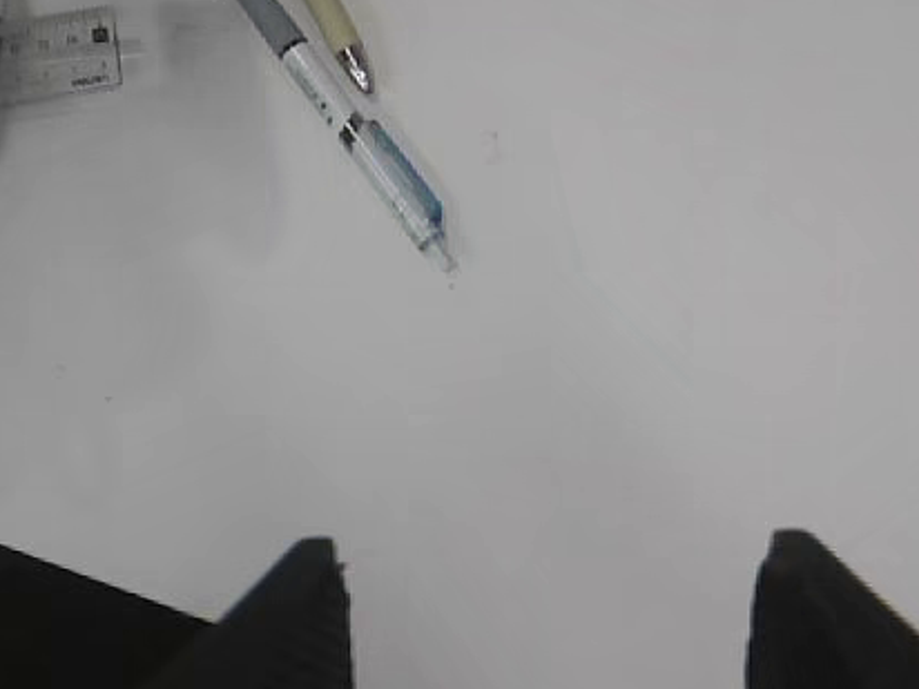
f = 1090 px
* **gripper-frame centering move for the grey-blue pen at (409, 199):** Left by 4.2 centimeters, down by 4.0 centimeters.
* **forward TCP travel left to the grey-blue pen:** 26.6 centimeters.
